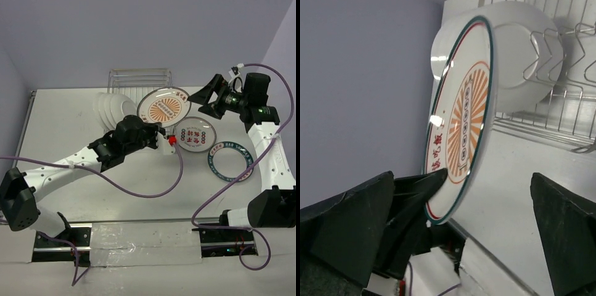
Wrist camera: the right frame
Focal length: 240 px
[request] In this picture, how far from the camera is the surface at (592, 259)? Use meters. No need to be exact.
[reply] Along the camera's viewing axis, the surface at (592, 259) is 0.07 meters out.
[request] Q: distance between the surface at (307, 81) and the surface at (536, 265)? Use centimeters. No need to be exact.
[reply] As the crow flies, the surface at (307, 81) to the surface at (536, 265) is 80 centimeters.
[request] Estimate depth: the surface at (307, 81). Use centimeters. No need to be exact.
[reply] Measured from the camera, the surface at (307, 81) is 77 centimeters away.
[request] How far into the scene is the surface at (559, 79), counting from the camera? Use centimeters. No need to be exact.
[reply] Along the camera's viewing axis, the surface at (559, 79) is 44 centimeters out.
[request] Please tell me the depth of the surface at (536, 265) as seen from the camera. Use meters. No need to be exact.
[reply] From the viewpoint of this photo, the surface at (536, 265) is 0.47 meters away.
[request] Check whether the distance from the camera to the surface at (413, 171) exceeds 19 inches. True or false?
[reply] true
